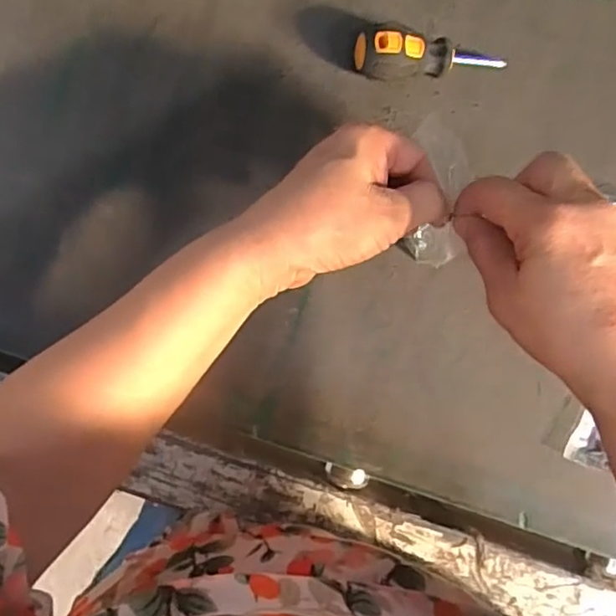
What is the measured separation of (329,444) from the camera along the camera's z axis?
39.5 centimetres

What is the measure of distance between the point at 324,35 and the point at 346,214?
7.25 inches

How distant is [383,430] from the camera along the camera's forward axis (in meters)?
0.394

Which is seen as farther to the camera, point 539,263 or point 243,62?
point 243,62

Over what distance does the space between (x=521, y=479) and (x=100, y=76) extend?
389 millimetres

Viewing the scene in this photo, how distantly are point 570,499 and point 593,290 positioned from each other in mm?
217

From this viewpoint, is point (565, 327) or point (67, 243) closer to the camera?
point (565, 327)

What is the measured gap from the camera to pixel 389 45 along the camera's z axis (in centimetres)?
36.3

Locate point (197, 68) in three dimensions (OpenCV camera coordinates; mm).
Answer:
(-72, -157, 383)

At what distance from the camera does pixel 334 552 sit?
30.6 centimetres

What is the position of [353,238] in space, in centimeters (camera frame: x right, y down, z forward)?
(2.2, -3.3, 27.8)

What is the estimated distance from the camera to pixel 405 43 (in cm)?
36.6

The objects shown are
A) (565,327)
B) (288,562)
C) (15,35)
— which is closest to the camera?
(565,327)

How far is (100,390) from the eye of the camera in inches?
10.04

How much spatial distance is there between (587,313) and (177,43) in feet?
0.986

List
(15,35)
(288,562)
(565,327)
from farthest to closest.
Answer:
1. (15,35)
2. (288,562)
3. (565,327)

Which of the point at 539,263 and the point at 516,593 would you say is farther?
the point at 516,593

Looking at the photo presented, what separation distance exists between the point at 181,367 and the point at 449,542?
9.72 inches

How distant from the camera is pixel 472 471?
1.318 ft

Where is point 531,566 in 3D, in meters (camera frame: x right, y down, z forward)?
(0.157, 0.181, 0.409)

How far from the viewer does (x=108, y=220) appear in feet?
1.255

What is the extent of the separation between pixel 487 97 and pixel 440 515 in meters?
0.303

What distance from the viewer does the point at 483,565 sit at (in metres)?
0.405
